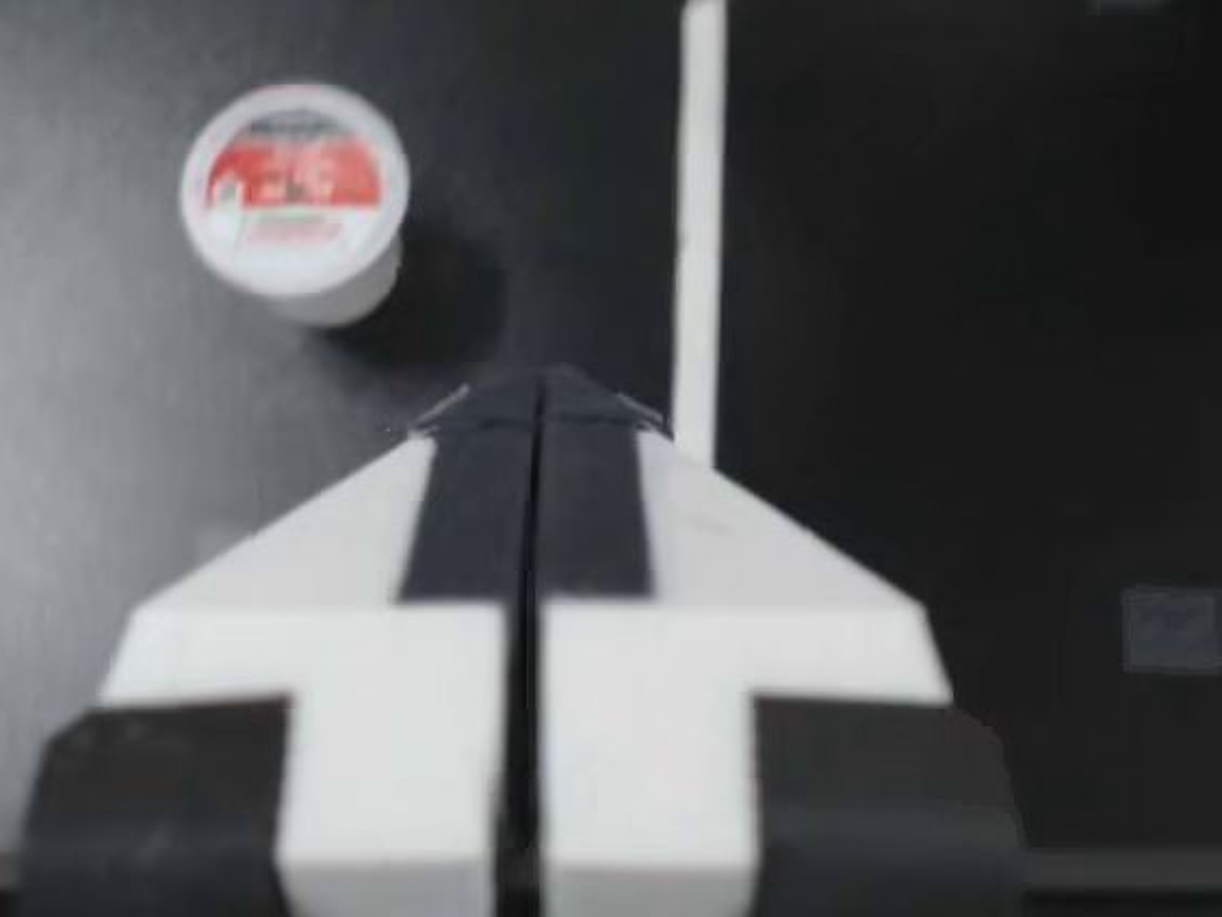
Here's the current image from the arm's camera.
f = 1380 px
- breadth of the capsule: 51 mm
